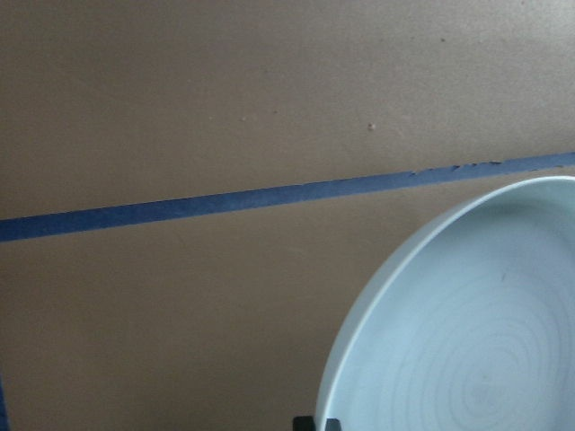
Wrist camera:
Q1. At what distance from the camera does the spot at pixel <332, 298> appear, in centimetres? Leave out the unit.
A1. 23.9

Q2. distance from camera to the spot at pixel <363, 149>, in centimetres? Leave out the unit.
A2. 23.7

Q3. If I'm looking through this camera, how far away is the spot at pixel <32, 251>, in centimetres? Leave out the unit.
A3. 19.1

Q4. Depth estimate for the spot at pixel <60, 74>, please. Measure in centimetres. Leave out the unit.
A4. 18.9

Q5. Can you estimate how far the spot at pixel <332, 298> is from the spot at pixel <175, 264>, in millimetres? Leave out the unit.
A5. 89

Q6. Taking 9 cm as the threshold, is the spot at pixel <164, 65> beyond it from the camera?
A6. yes

